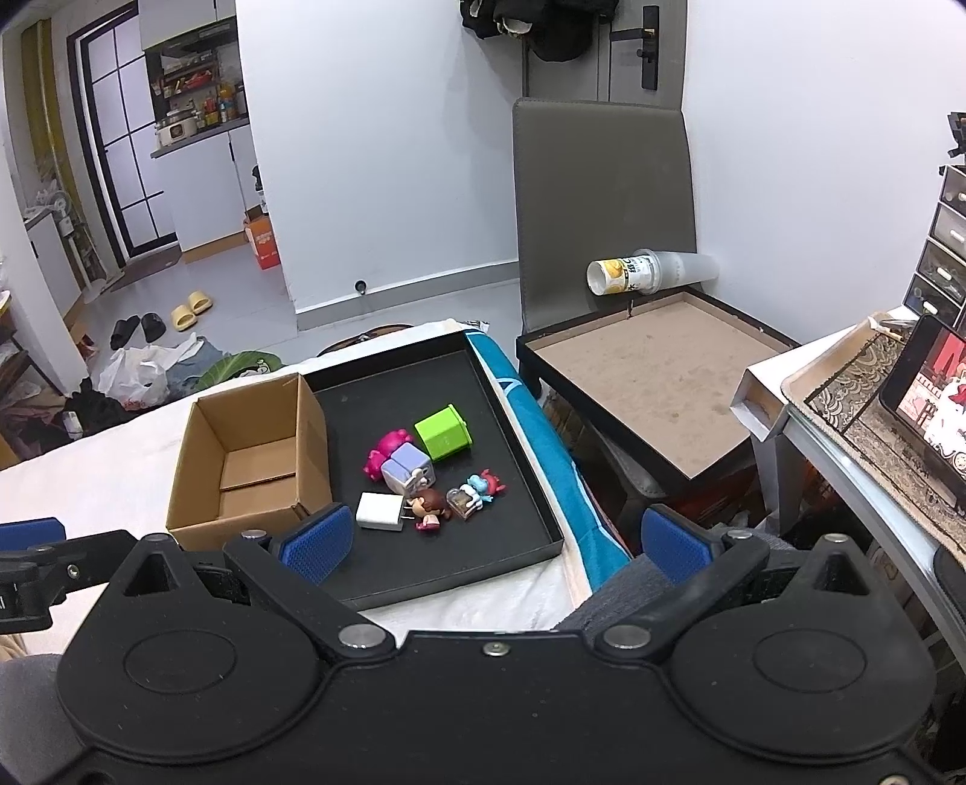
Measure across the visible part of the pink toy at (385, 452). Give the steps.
Real span ≈ 7.0 cm
Edges: (367, 476), (404, 428)
Span in pixels = √((404 - 367)² + (476 - 428)²) = 61 px
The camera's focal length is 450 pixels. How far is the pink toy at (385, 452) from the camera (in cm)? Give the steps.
Depth = focal length × real span / span in pixels = 450 × 7.0 / 61 = 51.6 cm
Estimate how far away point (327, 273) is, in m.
1.526
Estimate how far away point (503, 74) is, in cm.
124.8
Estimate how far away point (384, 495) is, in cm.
46.3
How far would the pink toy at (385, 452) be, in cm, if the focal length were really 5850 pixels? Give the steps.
Depth = focal length × real span / span in pixels = 5850 × 7.0 / 61 = 671.3 cm
